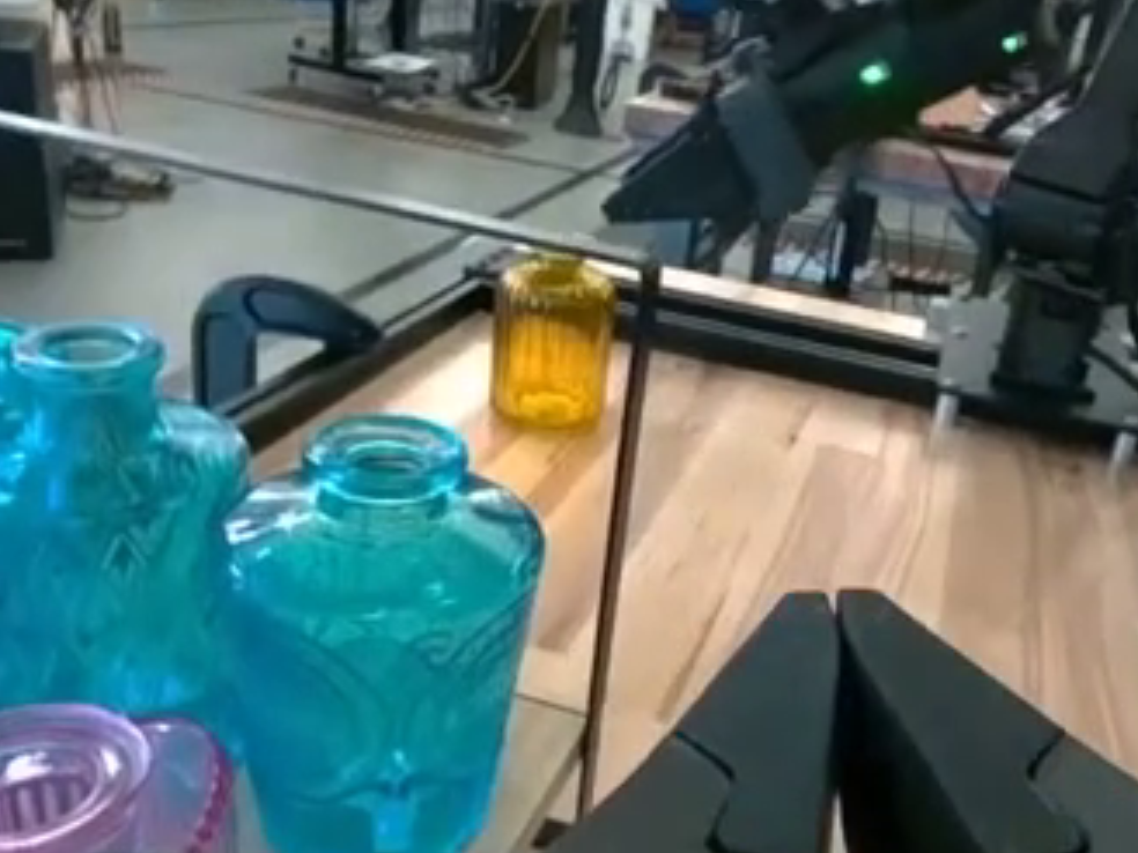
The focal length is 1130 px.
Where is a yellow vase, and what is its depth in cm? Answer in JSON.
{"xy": [560, 296], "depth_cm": 57.3}
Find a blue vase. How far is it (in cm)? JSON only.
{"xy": [390, 549], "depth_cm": 22.5}
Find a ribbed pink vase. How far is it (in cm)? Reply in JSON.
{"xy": [50, 788], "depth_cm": 16.1}
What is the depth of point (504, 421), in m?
0.60
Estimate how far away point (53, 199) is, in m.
3.21
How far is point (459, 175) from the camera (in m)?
4.52
